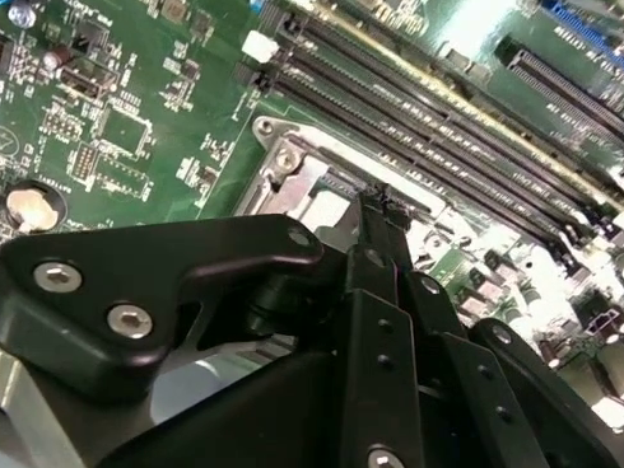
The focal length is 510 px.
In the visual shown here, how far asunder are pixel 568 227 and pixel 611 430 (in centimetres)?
12.1

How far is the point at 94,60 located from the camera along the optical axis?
180mm

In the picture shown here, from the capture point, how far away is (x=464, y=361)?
0.092 metres

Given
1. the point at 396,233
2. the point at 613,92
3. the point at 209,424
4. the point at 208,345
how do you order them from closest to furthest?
the point at 209,424
the point at 208,345
the point at 396,233
the point at 613,92

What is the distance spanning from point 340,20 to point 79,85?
0.092 meters

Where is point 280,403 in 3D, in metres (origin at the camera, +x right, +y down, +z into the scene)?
(-0.005, 0.026, 0.075)

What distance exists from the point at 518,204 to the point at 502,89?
4.6 centimetres

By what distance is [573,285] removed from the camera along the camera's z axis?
219 mm

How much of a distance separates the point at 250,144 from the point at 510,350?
0.406 ft

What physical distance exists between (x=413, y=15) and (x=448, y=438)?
0.445ft

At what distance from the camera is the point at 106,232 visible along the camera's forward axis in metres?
0.086

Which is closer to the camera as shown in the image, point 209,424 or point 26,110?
point 209,424

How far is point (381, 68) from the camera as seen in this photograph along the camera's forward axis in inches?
6.76

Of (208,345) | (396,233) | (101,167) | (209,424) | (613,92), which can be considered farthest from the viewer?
(101,167)

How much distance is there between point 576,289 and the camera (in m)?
0.220

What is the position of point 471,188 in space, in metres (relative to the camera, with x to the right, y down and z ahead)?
(0.062, -0.017, 0.193)

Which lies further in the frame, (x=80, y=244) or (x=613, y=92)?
(x=613, y=92)

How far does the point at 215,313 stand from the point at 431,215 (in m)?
0.123

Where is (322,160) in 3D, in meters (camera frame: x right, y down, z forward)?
(0.004, -0.027, 0.189)

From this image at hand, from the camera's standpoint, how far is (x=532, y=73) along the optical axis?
163mm

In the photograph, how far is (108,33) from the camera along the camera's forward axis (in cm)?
17.6

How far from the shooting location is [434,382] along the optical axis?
0.310ft
